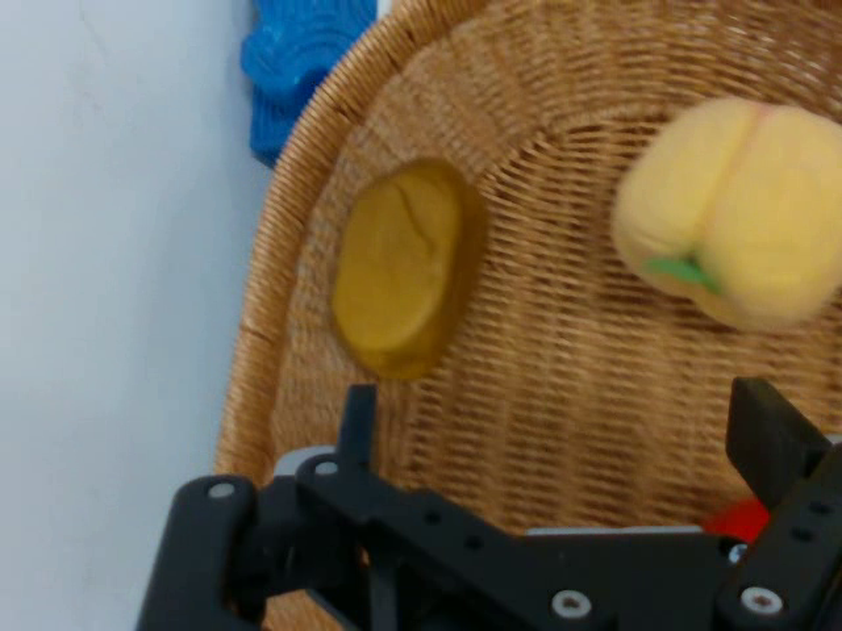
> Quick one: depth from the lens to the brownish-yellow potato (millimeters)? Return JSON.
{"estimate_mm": 310}
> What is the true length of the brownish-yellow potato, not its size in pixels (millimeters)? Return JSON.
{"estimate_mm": 92}
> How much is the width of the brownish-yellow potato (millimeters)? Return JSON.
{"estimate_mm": 58}
